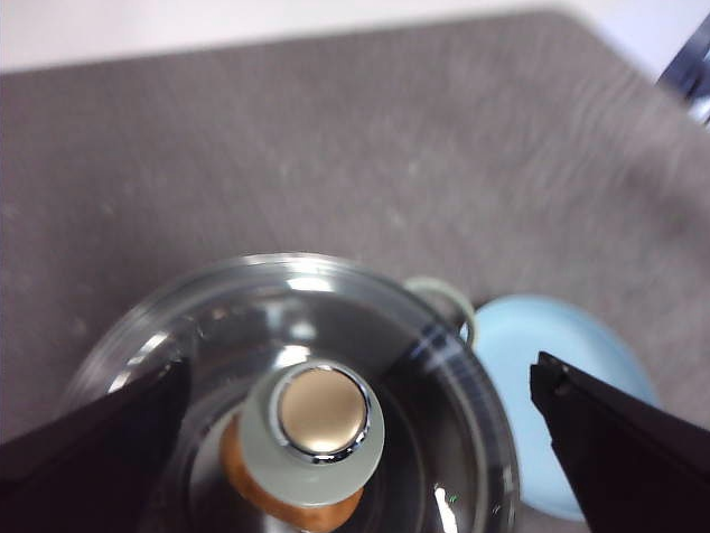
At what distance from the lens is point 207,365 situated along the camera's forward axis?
315mm

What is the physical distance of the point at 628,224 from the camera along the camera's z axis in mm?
629

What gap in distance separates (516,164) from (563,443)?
1.981ft

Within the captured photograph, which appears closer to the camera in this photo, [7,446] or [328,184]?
[7,446]

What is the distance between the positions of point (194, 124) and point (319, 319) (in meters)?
0.349

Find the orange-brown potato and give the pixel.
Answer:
[245,483]

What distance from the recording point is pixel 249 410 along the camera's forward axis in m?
0.173

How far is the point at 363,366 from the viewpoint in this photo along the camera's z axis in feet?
1.145

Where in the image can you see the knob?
(319, 430)

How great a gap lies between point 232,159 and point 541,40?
1.908 ft

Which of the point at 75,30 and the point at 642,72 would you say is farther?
the point at 642,72

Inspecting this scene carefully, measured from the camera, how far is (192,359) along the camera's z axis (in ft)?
1.010

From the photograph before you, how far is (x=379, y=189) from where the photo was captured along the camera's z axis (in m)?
0.580

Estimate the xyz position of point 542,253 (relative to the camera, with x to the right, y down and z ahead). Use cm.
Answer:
(21.3, -1.5, 57.5)

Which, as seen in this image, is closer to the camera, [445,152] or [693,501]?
[693,501]

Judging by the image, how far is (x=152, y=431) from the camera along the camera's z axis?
0.300 ft

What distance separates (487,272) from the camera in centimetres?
54.4

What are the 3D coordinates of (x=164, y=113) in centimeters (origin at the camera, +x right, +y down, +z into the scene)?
(-21.5, -17.3, 58.1)

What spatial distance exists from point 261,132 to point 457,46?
0.371 metres
